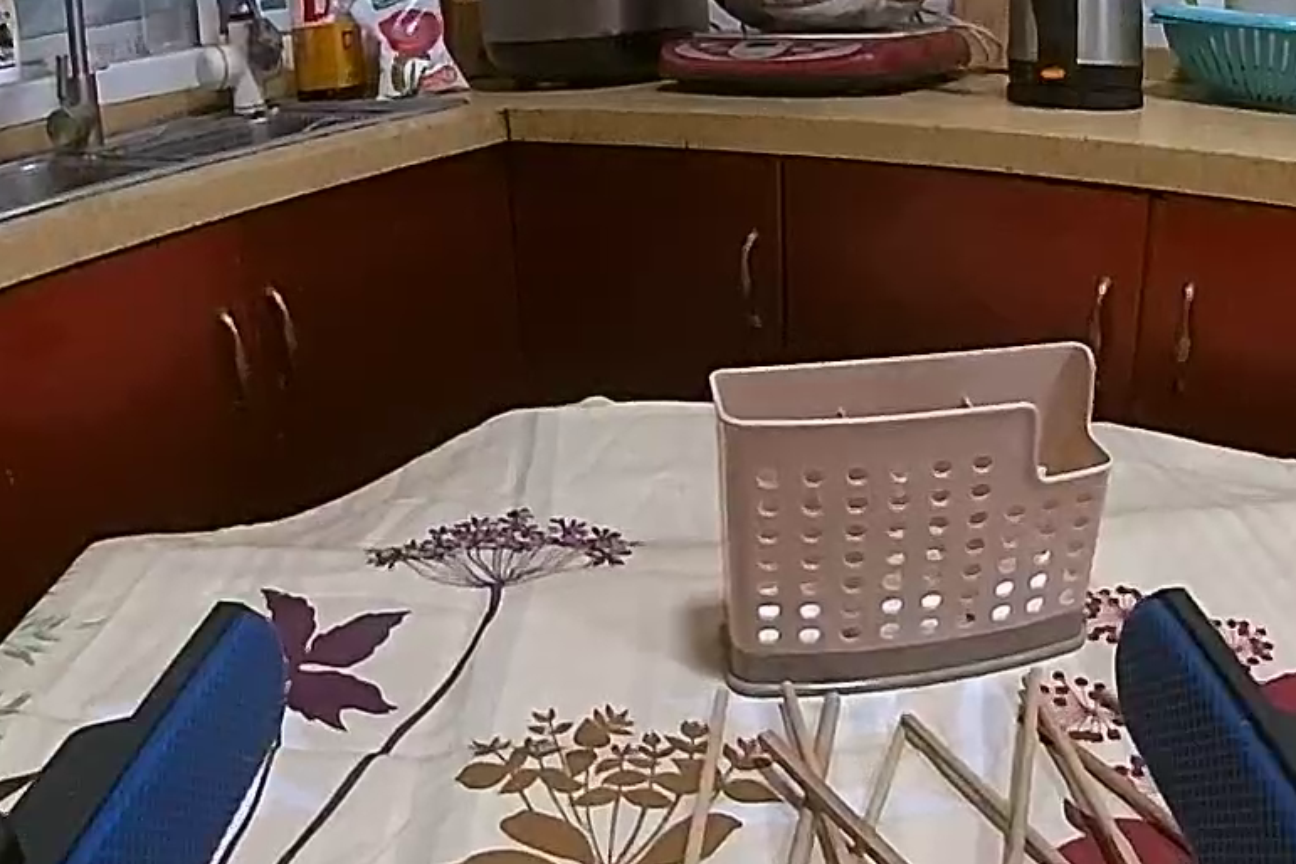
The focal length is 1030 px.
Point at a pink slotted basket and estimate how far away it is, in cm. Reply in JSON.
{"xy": [916, 501], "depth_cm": 43.6}
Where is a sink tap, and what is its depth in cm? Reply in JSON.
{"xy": [76, 130], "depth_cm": 109.1}
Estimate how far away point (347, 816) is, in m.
0.390
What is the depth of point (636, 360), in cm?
117.3
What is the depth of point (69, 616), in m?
0.522
